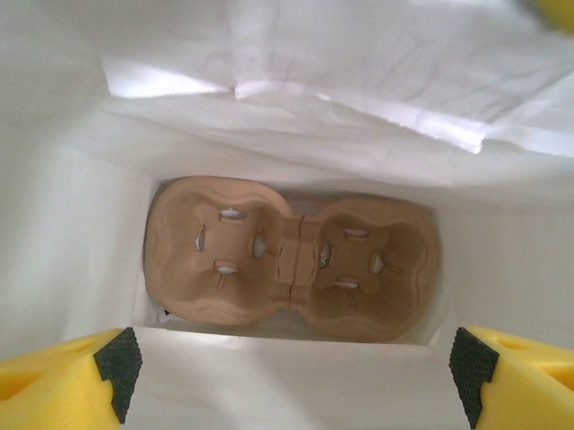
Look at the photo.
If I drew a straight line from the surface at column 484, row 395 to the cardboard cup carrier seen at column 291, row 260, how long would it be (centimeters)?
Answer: 18.5
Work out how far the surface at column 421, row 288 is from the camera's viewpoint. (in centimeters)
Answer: 26.0
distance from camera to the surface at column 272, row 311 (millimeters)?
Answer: 260
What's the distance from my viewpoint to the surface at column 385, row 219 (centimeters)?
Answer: 25.8
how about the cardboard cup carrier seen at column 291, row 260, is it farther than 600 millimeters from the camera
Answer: No
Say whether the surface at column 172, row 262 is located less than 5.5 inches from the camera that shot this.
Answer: No
